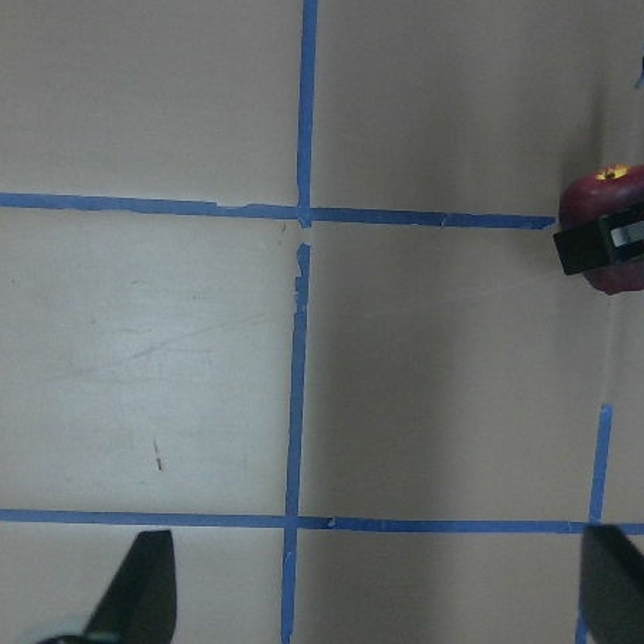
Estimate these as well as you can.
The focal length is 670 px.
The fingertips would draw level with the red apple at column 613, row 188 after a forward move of 285 mm.
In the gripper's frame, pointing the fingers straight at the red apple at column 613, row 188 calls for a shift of 174 mm right and 100 mm up.
